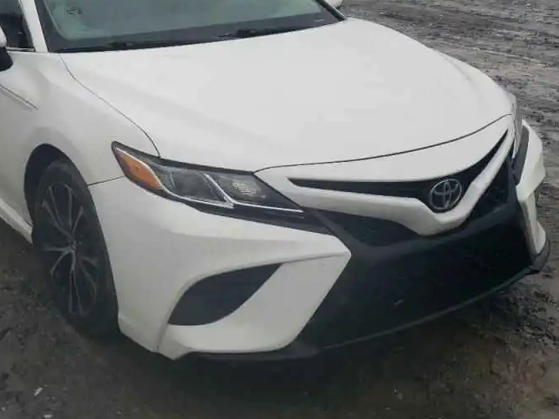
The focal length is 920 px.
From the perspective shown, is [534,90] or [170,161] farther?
[534,90]

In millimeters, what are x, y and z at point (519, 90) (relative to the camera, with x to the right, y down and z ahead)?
(2055, -1032, 8070)

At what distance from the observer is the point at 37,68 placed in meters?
3.80

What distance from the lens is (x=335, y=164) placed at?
306 cm

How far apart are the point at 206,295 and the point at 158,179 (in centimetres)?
43

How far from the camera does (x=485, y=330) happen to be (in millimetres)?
3922

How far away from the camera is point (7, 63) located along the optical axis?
3951 millimetres

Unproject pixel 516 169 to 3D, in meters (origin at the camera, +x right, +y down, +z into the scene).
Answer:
(0.92, -0.16, 3.66)

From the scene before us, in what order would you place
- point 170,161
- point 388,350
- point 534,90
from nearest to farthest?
point 170,161 → point 388,350 → point 534,90

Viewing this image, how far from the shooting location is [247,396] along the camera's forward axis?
135 inches

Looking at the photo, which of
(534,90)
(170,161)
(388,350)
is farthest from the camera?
(534,90)

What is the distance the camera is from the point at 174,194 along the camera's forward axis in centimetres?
308

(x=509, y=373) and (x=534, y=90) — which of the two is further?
(x=534, y=90)

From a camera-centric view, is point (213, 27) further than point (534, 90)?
No

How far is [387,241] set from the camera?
3112mm

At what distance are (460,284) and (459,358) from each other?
1.58ft

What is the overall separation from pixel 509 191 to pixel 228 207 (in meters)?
1.12

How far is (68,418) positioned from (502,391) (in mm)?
1580

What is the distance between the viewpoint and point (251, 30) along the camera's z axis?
167 inches

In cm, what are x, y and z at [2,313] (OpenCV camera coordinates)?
(-123, 46, 401)

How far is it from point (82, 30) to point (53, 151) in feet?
2.17

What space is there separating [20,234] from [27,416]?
1.16 metres

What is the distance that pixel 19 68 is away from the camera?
12.8 feet
